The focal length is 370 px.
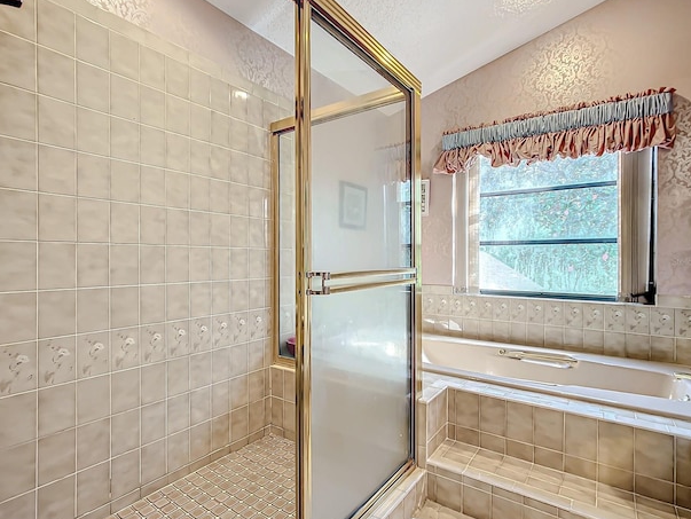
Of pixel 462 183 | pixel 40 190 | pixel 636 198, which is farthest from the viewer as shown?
pixel 462 183

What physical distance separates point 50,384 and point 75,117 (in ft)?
3.35

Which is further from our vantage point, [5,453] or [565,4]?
[565,4]

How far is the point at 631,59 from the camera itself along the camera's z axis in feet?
8.02

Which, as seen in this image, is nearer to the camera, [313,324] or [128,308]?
[313,324]

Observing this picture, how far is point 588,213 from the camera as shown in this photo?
2662 millimetres

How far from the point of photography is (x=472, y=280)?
309cm

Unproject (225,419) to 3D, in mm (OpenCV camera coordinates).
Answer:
(-660, 880, 2034)

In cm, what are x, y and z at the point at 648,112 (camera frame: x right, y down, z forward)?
(188, -91, 229)

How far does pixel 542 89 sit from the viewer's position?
108 inches

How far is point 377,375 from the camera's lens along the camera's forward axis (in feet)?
5.05

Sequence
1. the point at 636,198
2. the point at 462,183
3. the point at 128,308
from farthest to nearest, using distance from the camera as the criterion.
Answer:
the point at 462,183
the point at 636,198
the point at 128,308

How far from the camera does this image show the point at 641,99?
233 centimetres

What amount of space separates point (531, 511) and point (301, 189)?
1.55m

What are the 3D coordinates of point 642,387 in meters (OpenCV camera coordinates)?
(1.78, 0.77, 2.21)

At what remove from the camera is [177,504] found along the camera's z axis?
1638 millimetres

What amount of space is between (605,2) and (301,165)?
111 inches

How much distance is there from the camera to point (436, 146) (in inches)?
127

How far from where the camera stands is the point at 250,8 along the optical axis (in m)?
1.96

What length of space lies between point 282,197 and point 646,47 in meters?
2.55

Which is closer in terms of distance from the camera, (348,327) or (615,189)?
(348,327)

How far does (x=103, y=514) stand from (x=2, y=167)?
4.61ft

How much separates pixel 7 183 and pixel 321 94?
44.2 inches
